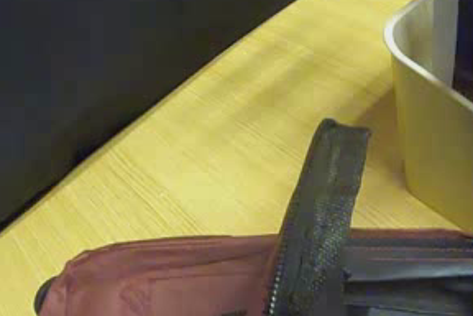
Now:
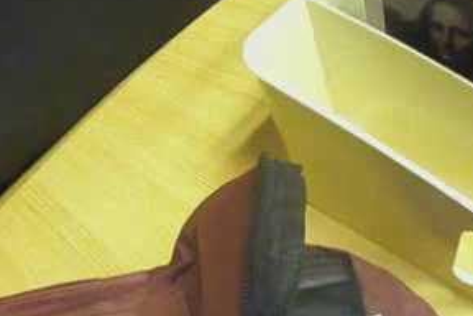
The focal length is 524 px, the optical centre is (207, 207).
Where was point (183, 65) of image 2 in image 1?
[285, 46]
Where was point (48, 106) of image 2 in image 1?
[147, 74]
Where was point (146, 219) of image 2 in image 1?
[241, 195]
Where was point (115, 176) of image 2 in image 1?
[211, 153]
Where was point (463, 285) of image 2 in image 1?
out of view
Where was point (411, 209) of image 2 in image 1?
out of view
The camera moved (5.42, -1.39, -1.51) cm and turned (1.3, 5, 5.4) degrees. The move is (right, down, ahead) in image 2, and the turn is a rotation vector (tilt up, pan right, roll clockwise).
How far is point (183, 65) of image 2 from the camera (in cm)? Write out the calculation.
In image 1: (285, 46)
Lens distortion: too large to triangulate
Depth ≈ 66.6 cm
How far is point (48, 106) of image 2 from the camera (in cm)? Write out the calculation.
In image 1: (147, 74)
Lens distortion: too large to triangulate
Depth ≈ 58.8 cm
